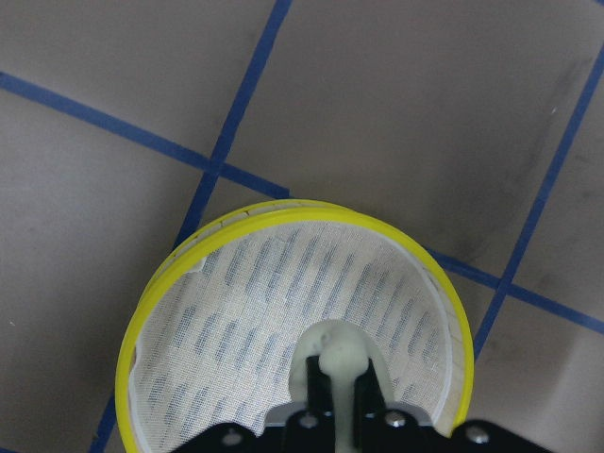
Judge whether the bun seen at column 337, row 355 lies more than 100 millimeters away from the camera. yes
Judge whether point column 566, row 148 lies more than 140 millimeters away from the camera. yes
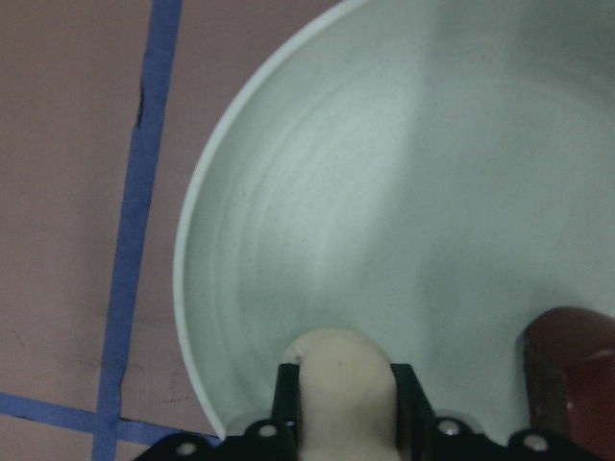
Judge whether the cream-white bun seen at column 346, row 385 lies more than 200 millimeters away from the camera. no
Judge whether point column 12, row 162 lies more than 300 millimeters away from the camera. no
